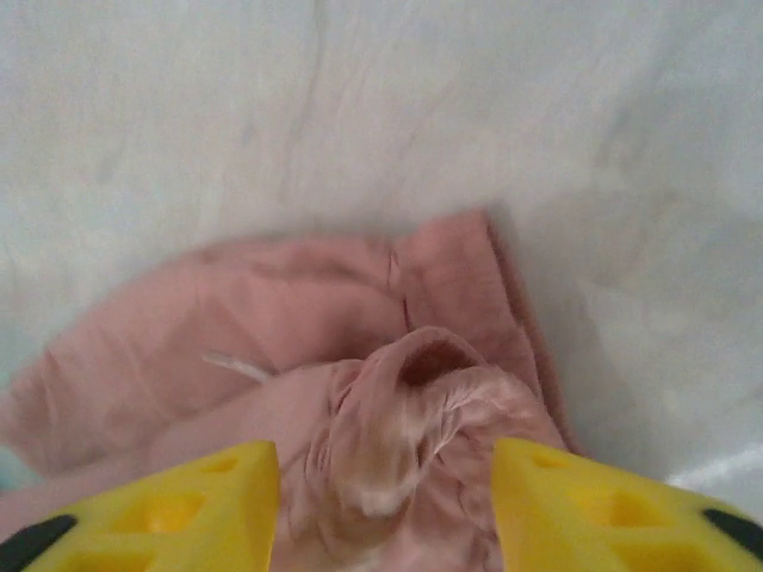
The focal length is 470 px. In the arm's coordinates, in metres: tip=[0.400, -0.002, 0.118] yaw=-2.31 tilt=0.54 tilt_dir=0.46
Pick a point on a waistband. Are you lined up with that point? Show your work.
Waistband: at (395, 393)
Where the gripper would land: (503, 325)
Gap right in the picture ≈ -0.020 m
Gap up in the picture ≈ -0.010 m
Picture right, in the arm's axes = (cos(yaw), sin(yaw)) = (cos(-2.31), sin(-2.31)) = (-0.674, -0.739)
Picture up, in the arm's axes = (-sin(yaw), cos(yaw)) = (0.739, -0.674)
Move = gap right * picture right + gap up * picture up = -0.020 * (-0.674, -0.739) + (-0.010) * (0.739, -0.674) = (0.006, 0.022) m
New position = tip + move = (0.400, -0.002) + (0.006, 0.022) = (0.406, 0.020) m
Distance to move = sqrt(0.006^2 + 0.022^2) = 0.023 m
Lined up (within 0.02 m)? 0.023 >= 0.02, so no
